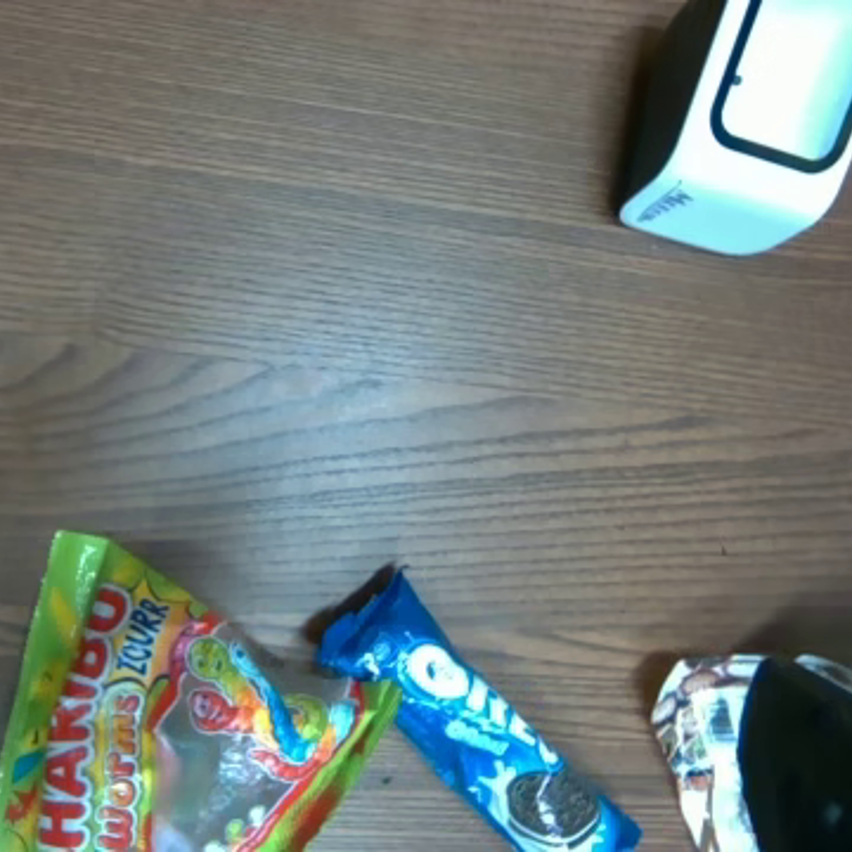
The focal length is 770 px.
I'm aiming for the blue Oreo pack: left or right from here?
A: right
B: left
A: right
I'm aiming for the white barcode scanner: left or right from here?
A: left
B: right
B: right
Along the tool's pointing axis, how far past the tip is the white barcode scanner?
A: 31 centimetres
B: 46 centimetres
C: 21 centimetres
A: 31 centimetres
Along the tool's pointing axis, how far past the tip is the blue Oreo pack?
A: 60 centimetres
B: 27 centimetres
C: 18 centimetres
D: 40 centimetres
C: 18 centimetres
